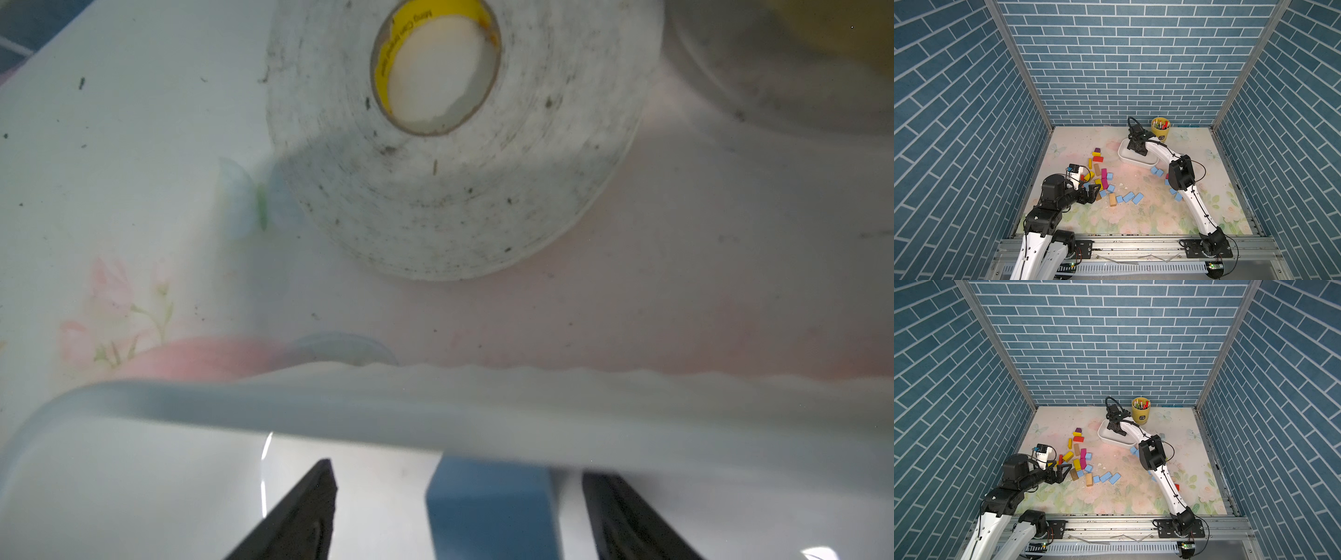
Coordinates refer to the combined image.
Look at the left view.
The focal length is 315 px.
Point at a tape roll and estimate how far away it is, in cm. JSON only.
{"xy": [449, 136], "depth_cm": 10.0}
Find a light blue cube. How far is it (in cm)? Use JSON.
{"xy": [491, 508], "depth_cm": 7.3}
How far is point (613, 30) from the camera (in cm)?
8.7
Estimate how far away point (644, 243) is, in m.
0.09
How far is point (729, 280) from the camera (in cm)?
8.7
